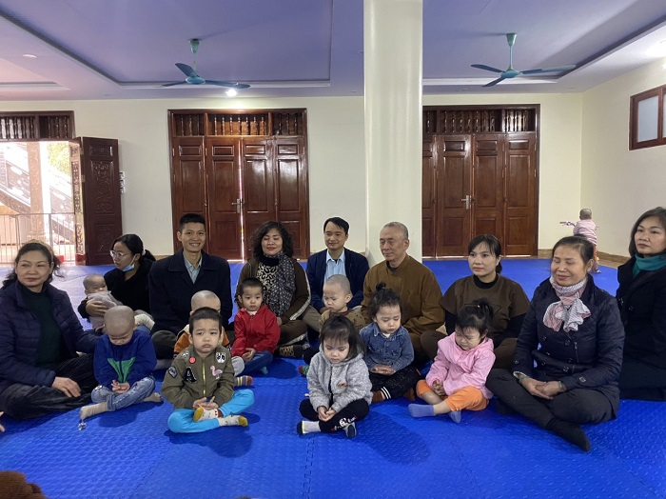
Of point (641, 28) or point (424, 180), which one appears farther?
point (424, 180)

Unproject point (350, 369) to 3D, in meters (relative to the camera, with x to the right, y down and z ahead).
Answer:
(0.10, 0.65, 2.50)

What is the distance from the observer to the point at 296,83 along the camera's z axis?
9070mm

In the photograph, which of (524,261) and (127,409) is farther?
(524,261)

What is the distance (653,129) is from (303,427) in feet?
26.6

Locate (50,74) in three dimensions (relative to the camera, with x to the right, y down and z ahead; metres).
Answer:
(-4.80, -2.97, 7.85)

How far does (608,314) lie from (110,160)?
958cm

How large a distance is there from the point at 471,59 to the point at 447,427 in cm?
707

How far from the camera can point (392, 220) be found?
12.7 ft

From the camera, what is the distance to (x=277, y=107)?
9898mm

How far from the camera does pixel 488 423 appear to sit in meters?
2.48

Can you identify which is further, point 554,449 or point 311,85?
point 311,85

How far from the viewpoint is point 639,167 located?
795cm

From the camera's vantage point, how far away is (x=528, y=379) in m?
2.50

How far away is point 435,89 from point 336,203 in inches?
122

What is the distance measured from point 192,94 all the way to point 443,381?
8.50m

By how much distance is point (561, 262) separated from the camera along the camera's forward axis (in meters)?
2.47

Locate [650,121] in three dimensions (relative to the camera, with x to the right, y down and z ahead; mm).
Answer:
(5293, -2134, 7699)

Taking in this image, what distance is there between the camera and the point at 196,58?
25.2 ft

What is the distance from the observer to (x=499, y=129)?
10.1m

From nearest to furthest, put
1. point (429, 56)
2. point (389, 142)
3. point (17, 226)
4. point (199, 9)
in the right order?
point (389, 142) → point (199, 9) → point (429, 56) → point (17, 226)

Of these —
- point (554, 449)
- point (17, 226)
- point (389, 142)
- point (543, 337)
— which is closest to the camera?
point (554, 449)

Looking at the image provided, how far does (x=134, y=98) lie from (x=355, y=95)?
4.67 meters
